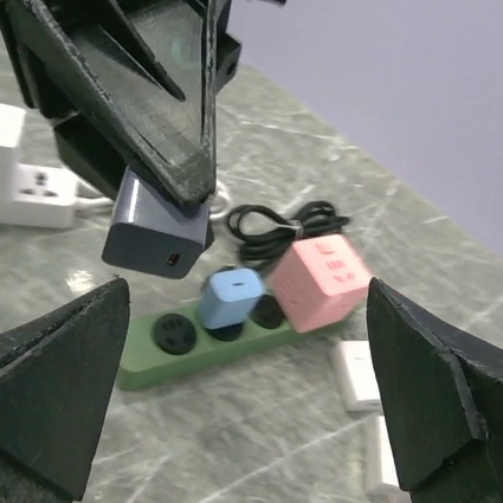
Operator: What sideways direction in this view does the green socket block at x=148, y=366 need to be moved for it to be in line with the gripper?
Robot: right
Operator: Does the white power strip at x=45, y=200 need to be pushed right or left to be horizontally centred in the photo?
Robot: right
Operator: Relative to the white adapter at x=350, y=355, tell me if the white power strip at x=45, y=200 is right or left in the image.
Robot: left
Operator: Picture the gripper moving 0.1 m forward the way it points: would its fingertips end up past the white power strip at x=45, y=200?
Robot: no
